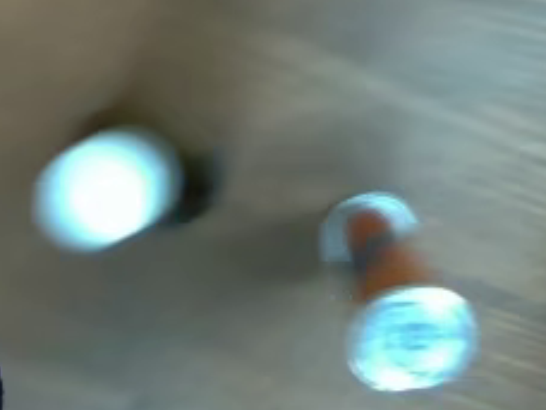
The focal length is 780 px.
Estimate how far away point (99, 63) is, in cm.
31.9
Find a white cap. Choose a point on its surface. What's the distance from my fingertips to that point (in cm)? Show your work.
Where the fingertips would meet: pixel (362, 396), depth ≈ 9.5 cm
White cap: pixel (108, 188), depth ≈ 21.2 cm
Ahead = object depth - fingertip depth = 21.2 - 9.5 = 11.7 cm
Right of the fingertips ≈ -7.0 cm
Down from the fingertips ≈ -1.5 cm
Total distance = sqrt(ahead^2 + right^2 + down^2) = sqrt(11.7^2 + (-7.0)^2 + (-1.5)^2) = 13.7 cm
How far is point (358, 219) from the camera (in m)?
0.324
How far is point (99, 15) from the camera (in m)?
0.318
